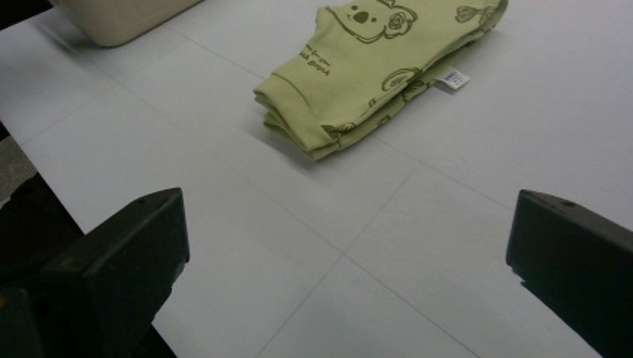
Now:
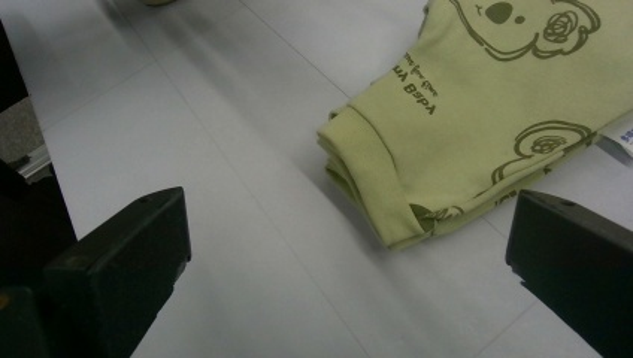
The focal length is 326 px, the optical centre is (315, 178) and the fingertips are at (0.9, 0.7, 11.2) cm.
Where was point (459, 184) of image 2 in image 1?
[350, 111]
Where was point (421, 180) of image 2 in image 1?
[327, 112]
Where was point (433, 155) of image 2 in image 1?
[332, 98]
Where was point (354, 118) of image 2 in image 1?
[277, 79]
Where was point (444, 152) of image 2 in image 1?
[339, 96]
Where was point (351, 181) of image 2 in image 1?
[281, 118]
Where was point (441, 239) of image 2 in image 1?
[347, 151]
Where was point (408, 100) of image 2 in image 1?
[311, 69]
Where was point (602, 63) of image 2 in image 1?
[421, 36]
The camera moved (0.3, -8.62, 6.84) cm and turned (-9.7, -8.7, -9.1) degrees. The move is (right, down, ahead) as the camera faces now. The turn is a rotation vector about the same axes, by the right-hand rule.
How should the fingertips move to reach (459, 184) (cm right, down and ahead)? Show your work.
In image 1: (350, 111)
Lens distortion: small
Without the rotation = (350, 111) rotated by (9.7, 8.7, 9.1) degrees = (420, 59)
Shift in y = 59 - 184 = -125 px
Pixels from centre = 59 - 178 = -119 px
Depth = (focal length × move down - pixels from centre × move ahead) / shift = (326 × (-8.62) - (-119) × 6.84) / (-125) = (-2810.12 - (-813.96)) / (-125) = -1996.16 / (-125) = 16.0 cm
Right of the camera = (x - centre x) × depth / focal length = (459 - 315) × 16.0 / 326 = 7.1 cm
Down from the camera = (y - centre y) × depth / focal length = (184 - 178) × 16.0 / 326 = 0.3 cm
From the fingertips = (right, down, depth) - fingertips = (7.1, 0.3, 16.0) - (0.9, 0.7, 11.2) = (6.2, -0.4, 4.8) cm
Between the fingers? no
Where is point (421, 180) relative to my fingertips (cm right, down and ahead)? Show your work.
In image 1: (327, 112)
Lens distortion: small
Without the rotation = (327, 112) rotated by (9.7, 8.7, 9.1) degrees = (395, 57)
Shift in y = 57 - 180 = -123 px
Pixels from centre = 57 - 178 = -121 px
Depth = (focal length × move down - pixels from centre × move ahead) / shift = (326 × (-8.62) - (-121) × 6.84) / (-123) = (-2810.12 - (-827.64)) / (-123) = -1982.48 / (-123) = 16.1 cm
Right of the camera = (x - centre x) × depth / focal length = (421 - 315) × 16.1 / 326 = 5.2 cm
Down from the camera = (y - centre y) × depth / focal length = (180 - 178) × 16.1 / 326 = 0.1 cm
From the fingertips = (right, down, depth) - fingertips = (5.2, 0.1, 16.1) - (0.9, 0.7, 11.2) = (4.3, -0.6, 4.9) cm
Between the fingers? no
